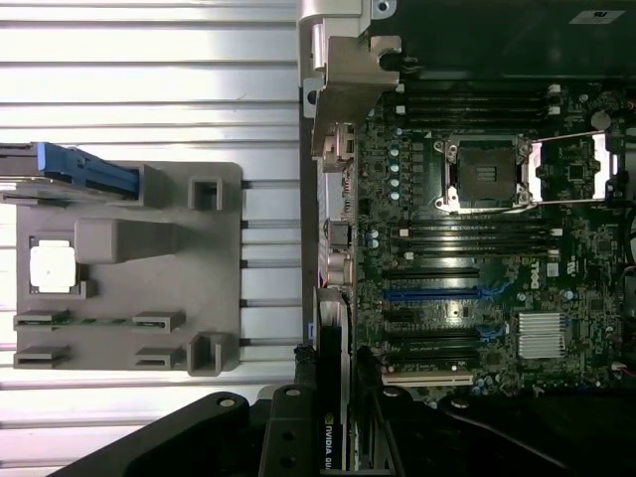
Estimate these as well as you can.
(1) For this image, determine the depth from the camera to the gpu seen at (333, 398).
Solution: about 0.138 meters
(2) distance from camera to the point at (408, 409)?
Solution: about 0.098 meters
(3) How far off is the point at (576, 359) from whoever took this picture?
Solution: about 0.387 meters
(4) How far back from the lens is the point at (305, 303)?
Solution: about 0.380 meters
